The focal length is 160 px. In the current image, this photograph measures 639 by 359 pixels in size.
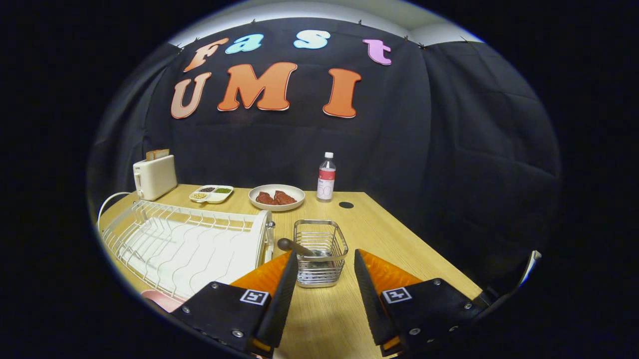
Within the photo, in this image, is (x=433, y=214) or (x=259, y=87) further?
(x=433, y=214)

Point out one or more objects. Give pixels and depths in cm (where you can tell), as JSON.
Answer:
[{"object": "white dish rack", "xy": [174, 239]}, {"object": "white plate", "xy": [277, 206], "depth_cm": 43.4}, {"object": "wooden table", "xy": [379, 224], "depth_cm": 41.1}, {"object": "clear bottle", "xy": [326, 177]}, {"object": "toaster", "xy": [155, 177]}, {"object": "spoon", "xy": [299, 248]}]

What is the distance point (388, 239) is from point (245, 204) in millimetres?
420

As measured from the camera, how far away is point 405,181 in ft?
2.593

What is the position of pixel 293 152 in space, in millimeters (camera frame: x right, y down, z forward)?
(-125, -158, 662)

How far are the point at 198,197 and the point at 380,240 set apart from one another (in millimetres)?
571

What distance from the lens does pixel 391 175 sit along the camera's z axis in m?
0.767

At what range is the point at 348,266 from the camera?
0.820 feet

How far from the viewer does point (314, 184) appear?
71.6 centimetres

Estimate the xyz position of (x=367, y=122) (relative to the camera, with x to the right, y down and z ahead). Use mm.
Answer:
(198, -327, 672)

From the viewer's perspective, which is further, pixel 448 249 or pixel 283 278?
pixel 448 249

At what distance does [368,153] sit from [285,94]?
1.565ft

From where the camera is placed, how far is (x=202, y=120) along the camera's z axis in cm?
53.9

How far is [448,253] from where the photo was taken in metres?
0.547

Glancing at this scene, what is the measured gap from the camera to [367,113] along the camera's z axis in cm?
65.9

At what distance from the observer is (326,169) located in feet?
1.732

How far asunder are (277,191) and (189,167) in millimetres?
504

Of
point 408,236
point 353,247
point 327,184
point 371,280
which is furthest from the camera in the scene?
point 327,184
